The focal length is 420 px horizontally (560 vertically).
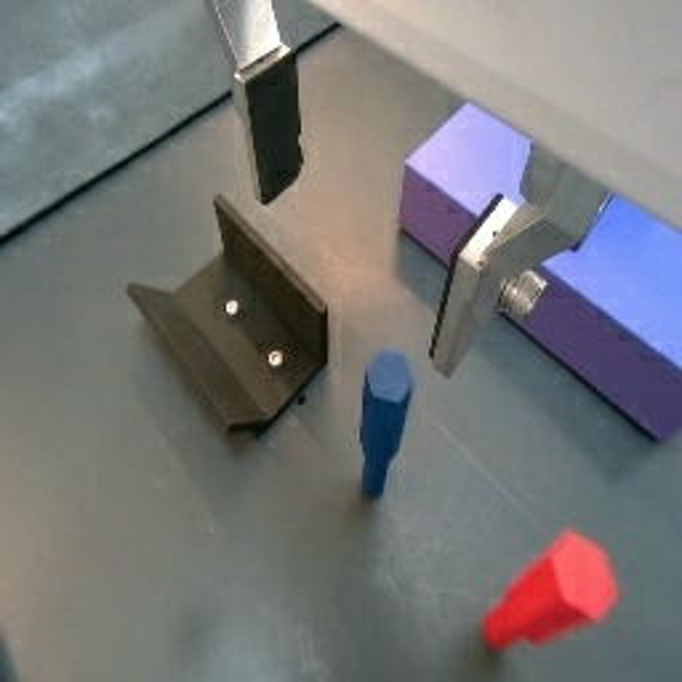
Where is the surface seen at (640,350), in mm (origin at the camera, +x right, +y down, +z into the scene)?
(192, 5, 258)

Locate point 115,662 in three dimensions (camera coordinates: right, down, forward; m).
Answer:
(-0.120, 0.133, 0.227)

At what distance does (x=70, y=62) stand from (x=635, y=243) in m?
0.490

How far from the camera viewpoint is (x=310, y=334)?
29.6 cm

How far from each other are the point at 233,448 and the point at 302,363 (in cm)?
6.6

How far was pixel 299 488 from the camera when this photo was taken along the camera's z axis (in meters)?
0.270

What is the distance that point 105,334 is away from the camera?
32.3cm

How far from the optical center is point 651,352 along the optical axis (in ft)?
0.831

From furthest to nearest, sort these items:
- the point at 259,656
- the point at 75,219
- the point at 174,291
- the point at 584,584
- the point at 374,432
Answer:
the point at 75,219 → the point at 174,291 → the point at 259,656 → the point at 374,432 → the point at 584,584

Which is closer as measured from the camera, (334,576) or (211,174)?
(334,576)

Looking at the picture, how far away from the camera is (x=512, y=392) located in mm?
299

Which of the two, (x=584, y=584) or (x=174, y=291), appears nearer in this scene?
(x=584, y=584)

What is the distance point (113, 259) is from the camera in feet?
1.172

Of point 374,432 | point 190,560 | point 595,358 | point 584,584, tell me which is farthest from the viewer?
point 595,358

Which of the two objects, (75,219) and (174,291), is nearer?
(174,291)

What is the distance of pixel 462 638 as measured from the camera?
232mm

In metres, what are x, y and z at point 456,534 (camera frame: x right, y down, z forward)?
(0.076, 0.090, 0.256)

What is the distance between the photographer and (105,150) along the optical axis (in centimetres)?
40.2

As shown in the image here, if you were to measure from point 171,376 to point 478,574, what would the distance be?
0.230m

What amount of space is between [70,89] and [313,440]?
13.44 inches

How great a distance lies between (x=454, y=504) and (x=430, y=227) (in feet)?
0.551

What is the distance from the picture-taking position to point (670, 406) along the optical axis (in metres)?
0.260

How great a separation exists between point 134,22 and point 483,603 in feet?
1.595
